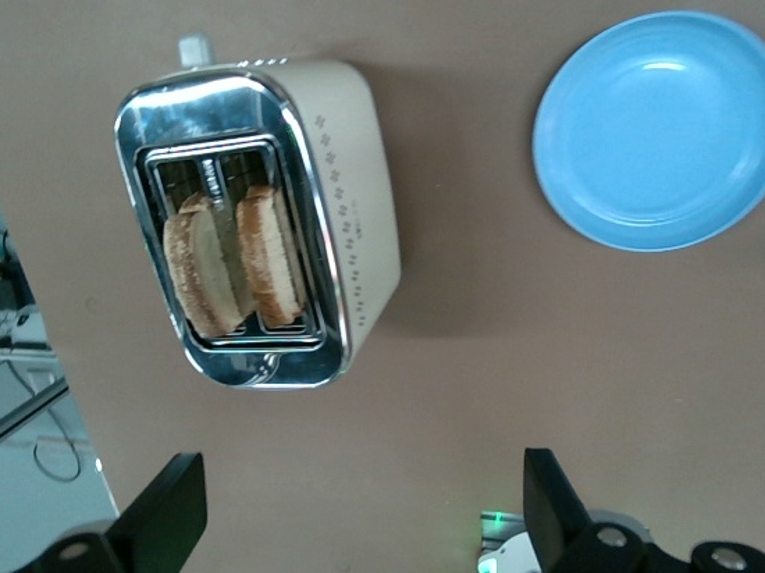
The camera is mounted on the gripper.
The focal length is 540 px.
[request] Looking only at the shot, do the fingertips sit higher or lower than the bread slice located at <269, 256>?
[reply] Lower
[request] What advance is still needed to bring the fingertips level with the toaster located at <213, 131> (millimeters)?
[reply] About 210 millimeters
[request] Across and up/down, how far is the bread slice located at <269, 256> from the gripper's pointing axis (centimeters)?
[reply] 7.7 centimeters left / 4.7 centimeters up
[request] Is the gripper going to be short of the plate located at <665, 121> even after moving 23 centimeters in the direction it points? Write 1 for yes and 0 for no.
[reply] 1
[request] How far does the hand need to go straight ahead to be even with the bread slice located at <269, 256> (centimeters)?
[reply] About 19.3 centimeters
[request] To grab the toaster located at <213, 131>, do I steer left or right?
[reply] Left
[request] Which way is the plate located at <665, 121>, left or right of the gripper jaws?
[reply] Right
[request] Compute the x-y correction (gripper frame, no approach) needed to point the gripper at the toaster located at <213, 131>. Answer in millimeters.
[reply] 117 millimeters left / 130 millimeters up
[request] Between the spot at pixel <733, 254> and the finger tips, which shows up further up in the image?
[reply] The spot at pixel <733, 254>
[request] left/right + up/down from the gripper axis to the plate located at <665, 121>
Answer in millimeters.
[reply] 234 millimeters right / 153 millimeters up
